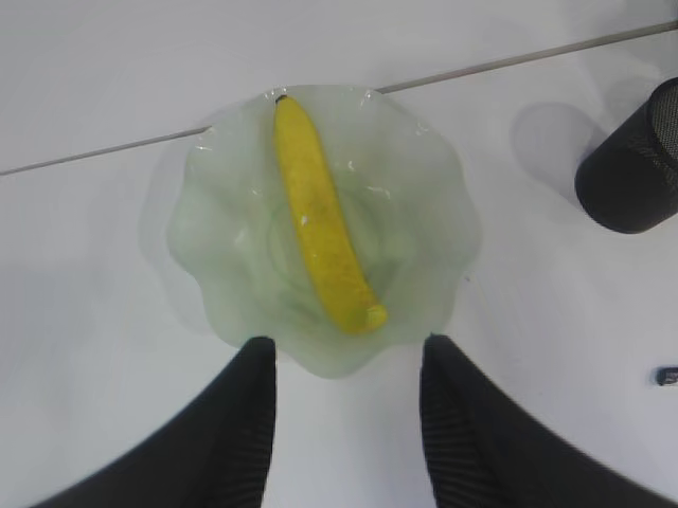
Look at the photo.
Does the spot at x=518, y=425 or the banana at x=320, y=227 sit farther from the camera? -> the banana at x=320, y=227
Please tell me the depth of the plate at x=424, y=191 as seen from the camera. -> approximately 410 millimeters
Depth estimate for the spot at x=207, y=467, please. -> approximately 69 millimeters
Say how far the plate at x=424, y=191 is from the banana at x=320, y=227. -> approximately 90 millimeters
